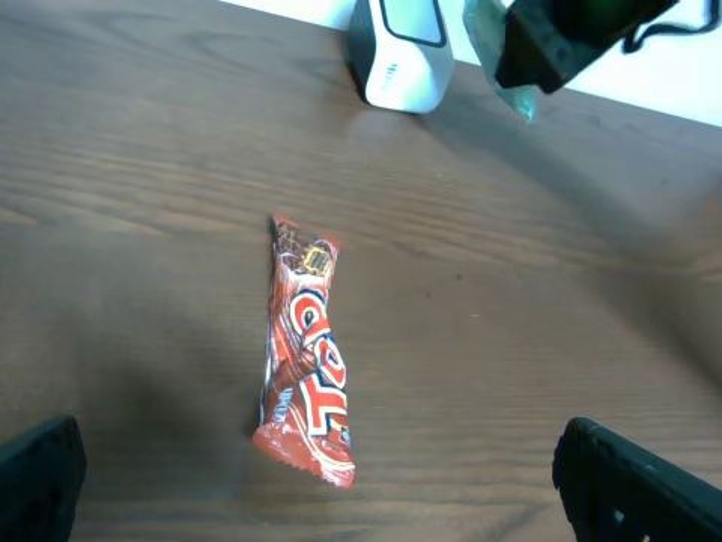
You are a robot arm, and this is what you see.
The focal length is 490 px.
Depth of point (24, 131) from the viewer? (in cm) 31.1 centimetres.
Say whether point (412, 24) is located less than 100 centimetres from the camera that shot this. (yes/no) Yes.
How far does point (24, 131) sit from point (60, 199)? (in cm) 6.7 centimetres.
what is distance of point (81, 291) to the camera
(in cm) 26.0 centimetres.
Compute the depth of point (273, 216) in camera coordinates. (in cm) 35.3 centimetres.
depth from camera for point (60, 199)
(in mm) 291 millimetres.
